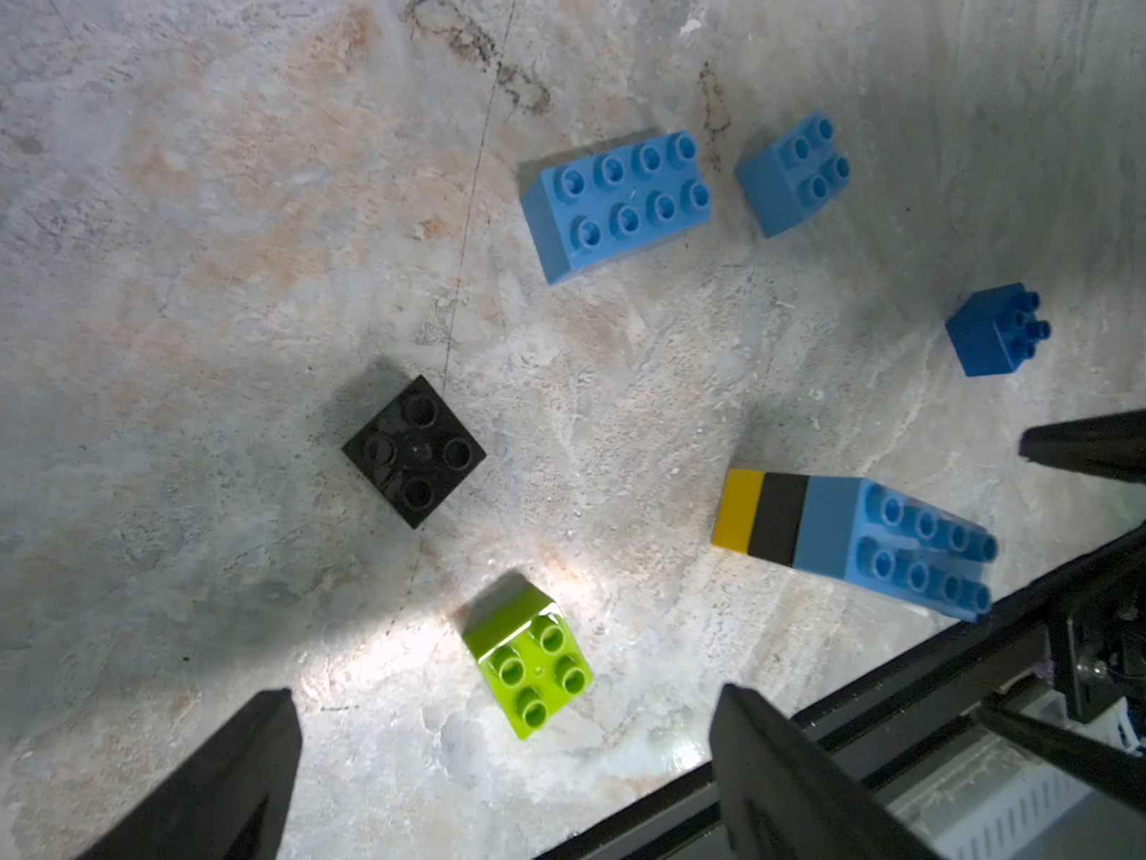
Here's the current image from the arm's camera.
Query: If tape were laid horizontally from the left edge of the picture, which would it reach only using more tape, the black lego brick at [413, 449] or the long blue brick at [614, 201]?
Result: The long blue brick.
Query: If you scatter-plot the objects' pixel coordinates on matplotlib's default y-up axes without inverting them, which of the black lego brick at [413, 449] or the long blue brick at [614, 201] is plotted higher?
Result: The black lego brick.
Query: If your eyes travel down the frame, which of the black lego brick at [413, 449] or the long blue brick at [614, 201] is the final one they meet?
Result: The black lego brick.
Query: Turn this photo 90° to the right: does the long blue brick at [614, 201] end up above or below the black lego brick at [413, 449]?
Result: Below.
